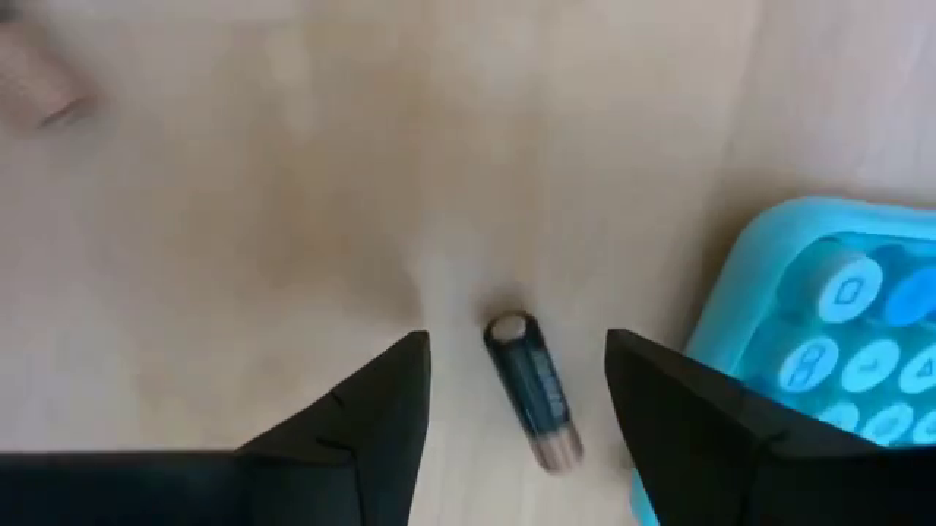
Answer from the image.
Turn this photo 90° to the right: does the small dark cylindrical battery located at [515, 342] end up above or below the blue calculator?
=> above
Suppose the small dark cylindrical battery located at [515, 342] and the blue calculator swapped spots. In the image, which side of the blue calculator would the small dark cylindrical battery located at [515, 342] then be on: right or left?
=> right
